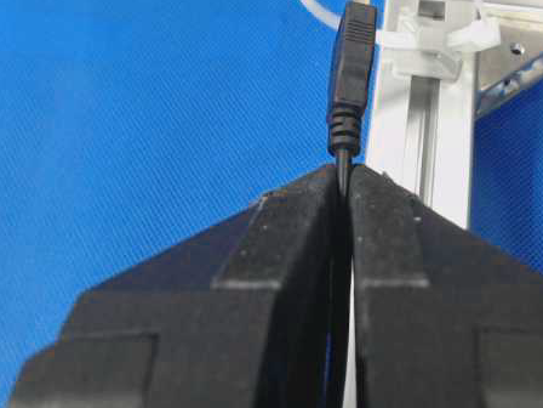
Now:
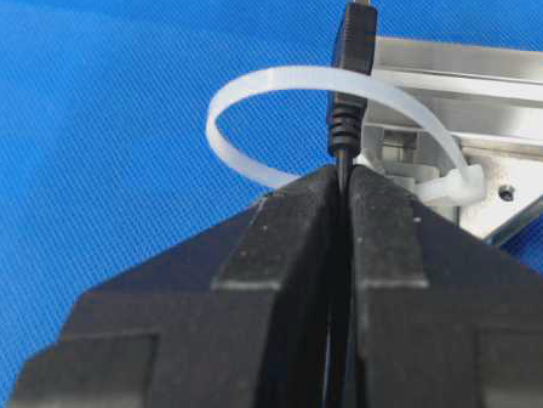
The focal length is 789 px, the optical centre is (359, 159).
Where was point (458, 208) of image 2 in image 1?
[479, 53]
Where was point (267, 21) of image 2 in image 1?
out of view
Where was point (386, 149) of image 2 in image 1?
[418, 16]
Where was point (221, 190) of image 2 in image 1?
[278, 59]
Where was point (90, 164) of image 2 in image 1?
[170, 37]
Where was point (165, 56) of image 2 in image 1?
out of view
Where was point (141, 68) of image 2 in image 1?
out of view
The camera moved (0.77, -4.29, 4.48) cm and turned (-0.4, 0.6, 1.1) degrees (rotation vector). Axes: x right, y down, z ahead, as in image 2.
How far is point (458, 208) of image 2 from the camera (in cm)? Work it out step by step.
Same point in image 1: (479, 53)
Lens distortion: small
With the camera's turn undone = (479, 53) rotated by (0.4, -0.6, -1.1) degrees = (469, 45)
Parallax in y = 45 - 208 = -163 px
Pixels from centre = 45 - 159 = -114 px
Depth = (focal length * move down - pixels from centre * move ahead) / parallax = (789 * (-4.29) - (-114) * 4.48) / (-163) = (-3384.81 - (-510.72)) / (-163) = -2874.09 / (-163) = 17.6 cm
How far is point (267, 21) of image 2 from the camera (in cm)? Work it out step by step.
Same point in image 1: out of view, so can't triangulate
Depth by eye ≈ 24.7 cm
